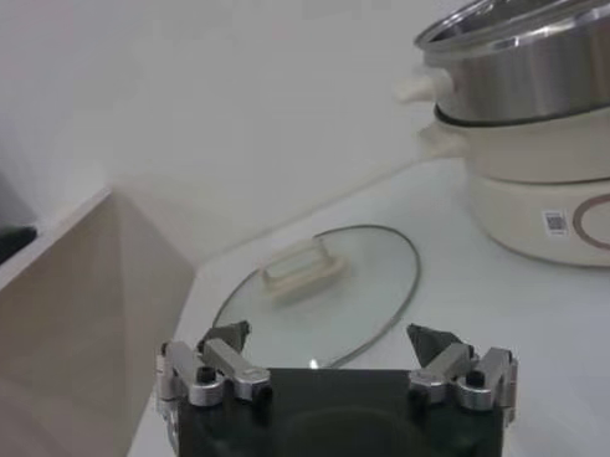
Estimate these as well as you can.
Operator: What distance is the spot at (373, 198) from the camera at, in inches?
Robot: It's roughly 25.9 in from the lens.
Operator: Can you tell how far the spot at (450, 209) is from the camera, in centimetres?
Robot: Depth: 52.8 cm.
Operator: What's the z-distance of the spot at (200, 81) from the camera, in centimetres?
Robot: The depth is 63.4 cm.
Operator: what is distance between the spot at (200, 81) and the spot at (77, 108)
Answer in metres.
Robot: It comes to 0.201 m.
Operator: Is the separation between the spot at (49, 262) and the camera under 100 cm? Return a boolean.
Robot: True
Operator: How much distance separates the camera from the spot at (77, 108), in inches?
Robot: It's about 25.5 in away.
